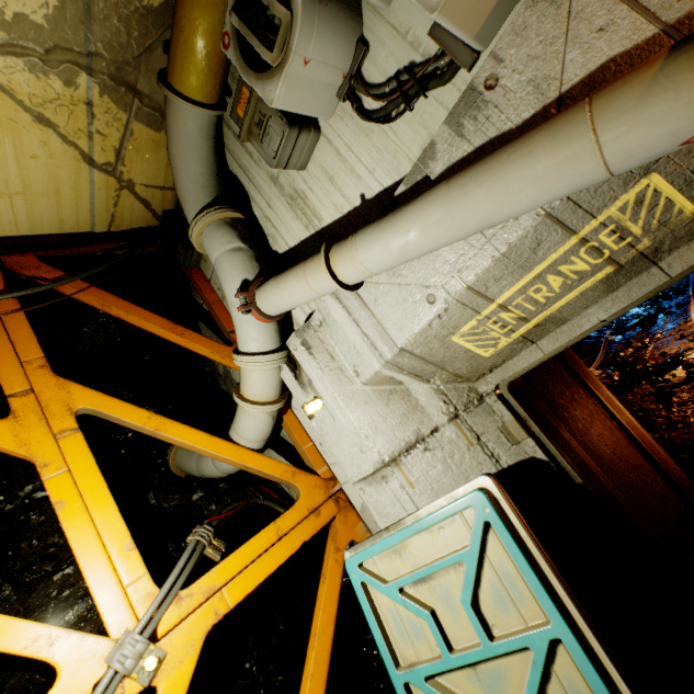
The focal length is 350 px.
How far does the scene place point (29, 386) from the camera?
3493 mm

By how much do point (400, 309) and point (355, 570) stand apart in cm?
231

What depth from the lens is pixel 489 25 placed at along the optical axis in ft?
6.56

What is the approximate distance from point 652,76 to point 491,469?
2684 mm

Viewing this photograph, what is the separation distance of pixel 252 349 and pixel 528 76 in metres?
3.07

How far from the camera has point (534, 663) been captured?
224 centimetres

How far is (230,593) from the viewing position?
336 centimetres

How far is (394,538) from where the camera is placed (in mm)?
2909

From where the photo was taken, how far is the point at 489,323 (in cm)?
258

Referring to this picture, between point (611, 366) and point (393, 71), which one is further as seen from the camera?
point (611, 366)

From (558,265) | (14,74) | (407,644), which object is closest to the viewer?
(558,265)

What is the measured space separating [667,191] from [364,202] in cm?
200

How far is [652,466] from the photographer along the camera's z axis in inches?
146

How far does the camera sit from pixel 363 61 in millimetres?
2686

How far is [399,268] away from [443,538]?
6.99 feet

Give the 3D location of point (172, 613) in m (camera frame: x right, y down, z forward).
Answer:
(-1.53, 2.34, 3.08)

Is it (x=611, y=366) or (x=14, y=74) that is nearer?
(x=14, y=74)

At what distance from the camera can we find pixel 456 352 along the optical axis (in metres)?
2.85

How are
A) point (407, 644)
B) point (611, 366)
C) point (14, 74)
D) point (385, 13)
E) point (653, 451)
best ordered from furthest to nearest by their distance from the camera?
1. point (611, 366)
2. point (653, 451)
3. point (14, 74)
4. point (407, 644)
5. point (385, 13)

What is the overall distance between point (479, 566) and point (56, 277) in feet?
17.6

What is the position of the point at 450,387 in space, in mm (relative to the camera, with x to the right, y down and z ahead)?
(931, 366, 3166)

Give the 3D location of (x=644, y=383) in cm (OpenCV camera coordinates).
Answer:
(646, 79, 763)

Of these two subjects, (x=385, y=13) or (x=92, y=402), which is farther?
(x=92, y=402)
